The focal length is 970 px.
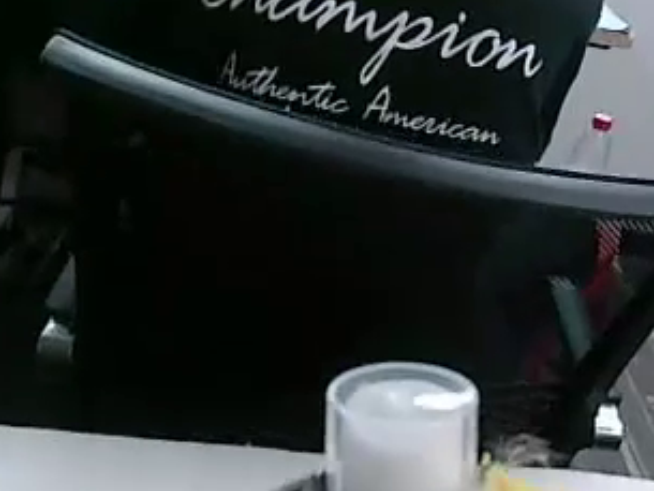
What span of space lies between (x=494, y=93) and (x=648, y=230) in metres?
0.234

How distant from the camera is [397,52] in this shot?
78.5 cm

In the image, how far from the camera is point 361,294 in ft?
2.318

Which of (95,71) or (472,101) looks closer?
(95,71)

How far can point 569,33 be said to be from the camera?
816 mm

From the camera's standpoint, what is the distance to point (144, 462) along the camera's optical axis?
1.853 feet

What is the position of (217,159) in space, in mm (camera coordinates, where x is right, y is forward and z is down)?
(-69, 630, -54)

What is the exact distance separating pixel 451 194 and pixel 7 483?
29.4 centimetres

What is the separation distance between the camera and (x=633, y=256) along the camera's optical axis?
0.687 m

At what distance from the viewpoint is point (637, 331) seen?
703 millimetres

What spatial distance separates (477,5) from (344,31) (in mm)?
109

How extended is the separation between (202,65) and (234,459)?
359 millimetres

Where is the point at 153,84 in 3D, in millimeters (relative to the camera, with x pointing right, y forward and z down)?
(-99, 574, -92)

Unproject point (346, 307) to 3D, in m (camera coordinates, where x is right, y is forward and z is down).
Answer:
(0.014, 0.717, 0.046)

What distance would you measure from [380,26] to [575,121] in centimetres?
161.9

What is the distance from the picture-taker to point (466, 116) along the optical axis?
804 millimetres

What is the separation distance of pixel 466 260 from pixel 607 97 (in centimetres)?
171.7

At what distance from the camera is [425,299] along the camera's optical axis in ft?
2.314

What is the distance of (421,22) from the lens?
781mm
